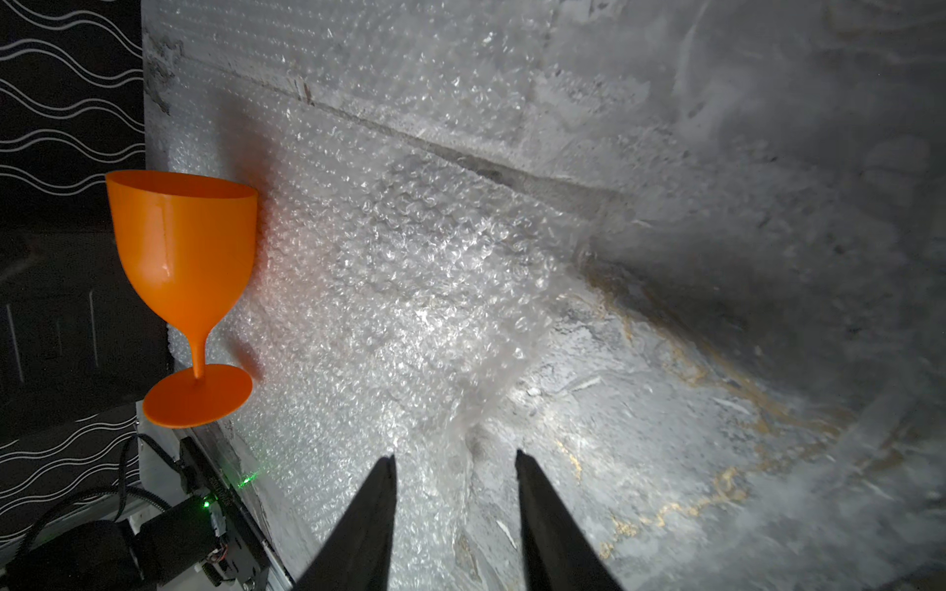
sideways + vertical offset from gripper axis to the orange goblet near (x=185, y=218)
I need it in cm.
Move the gripper 17.7 centimeters left and 3.2 centimeters up.
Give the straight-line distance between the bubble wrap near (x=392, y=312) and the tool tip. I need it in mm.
Estimated at 110 millimeters.
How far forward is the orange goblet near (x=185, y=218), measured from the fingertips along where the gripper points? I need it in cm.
14.4 centimeters in the pointing direction.
